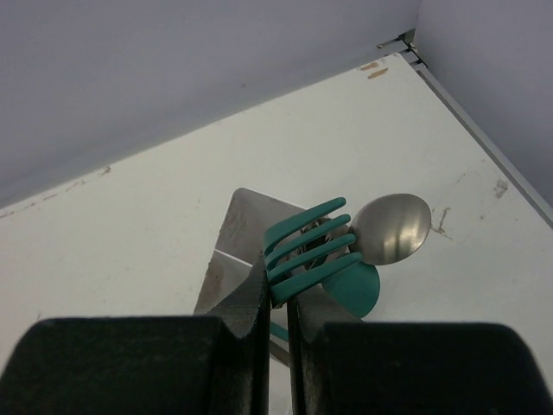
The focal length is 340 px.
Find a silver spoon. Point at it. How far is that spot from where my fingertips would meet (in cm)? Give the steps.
Where the fingertips would meet: at (280, 253), depth ≈ 14.9 cm
Silver spoon: at (390, 226), depth ≈ 19.4 cm
Ahead = object depth - fingertip depth = 19.4 - 14.9 = 4.5 cm
Right of the fingertips ≈ 6.3 cm
Down from the fingertips ≈ -1.0 cm
Distance = √(ahead² + right² + down²) = √(4.5² + 6.3² + (-1.0)²) = 7.8 cm
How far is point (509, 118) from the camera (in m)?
0.392
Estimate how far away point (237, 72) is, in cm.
47.1
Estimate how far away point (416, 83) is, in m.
0.449
